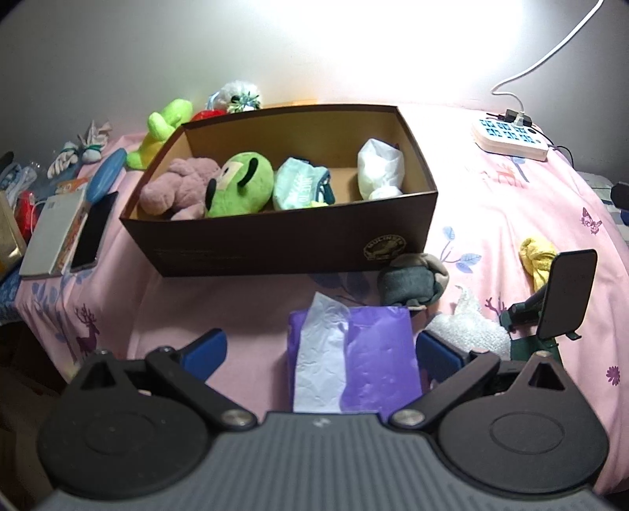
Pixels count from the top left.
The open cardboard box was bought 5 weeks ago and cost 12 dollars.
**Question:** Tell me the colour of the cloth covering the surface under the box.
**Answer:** The cloth is mostly pink.

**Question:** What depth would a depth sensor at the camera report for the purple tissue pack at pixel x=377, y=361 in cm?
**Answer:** Around 20.3 centimetres.

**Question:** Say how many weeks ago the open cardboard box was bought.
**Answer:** The box was bought 5 weeks ago.

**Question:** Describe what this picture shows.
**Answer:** A robot's gripper faces a cloth-covered surface holding an open box of soft toys and bundled items, with other household things scattered around it.

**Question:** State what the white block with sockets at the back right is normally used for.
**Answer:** Powering several electrical devices

